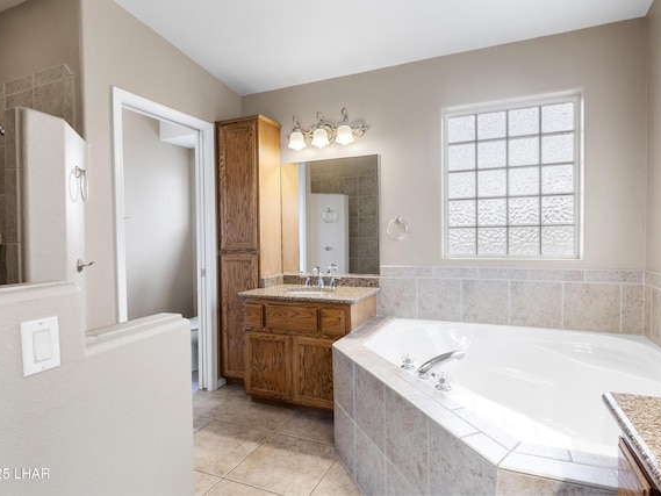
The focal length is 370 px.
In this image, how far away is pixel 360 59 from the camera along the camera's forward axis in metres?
2.82

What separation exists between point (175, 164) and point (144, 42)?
2155 millimetres

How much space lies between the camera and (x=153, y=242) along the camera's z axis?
4.28 meters

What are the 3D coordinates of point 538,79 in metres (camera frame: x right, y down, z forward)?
(1.41, -1.14, 2.48)

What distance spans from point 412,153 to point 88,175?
6.97 feet

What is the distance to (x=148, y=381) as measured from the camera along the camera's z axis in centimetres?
117

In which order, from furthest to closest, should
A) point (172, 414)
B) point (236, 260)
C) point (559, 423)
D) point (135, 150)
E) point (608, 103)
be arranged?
point (135, 150) > point (236, 260) > point (608, 103) > point (559, 423) > point (172, 414)

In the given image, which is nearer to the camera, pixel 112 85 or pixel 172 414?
pixel 172 414

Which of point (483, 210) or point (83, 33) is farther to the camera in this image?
point (483, 210)

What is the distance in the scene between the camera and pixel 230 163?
310 centimetres

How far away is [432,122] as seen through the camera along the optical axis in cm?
276

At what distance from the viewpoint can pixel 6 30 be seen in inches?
96.5

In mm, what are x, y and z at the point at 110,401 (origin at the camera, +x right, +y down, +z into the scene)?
(-611, 427, 1054)

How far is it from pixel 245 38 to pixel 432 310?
2399mm

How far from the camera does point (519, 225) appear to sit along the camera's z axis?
104 inches

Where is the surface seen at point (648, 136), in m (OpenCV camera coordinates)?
(1.94, -0.68, 2.23)

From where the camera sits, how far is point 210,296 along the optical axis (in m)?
3.15

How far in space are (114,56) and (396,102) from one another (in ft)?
6.27

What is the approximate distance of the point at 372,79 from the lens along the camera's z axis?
2934 millimetres

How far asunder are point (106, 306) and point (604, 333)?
311cm

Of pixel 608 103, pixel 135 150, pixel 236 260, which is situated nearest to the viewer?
pixel 608 103

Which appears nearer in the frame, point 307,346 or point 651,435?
point 651,435

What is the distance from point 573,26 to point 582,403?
7.50 ft
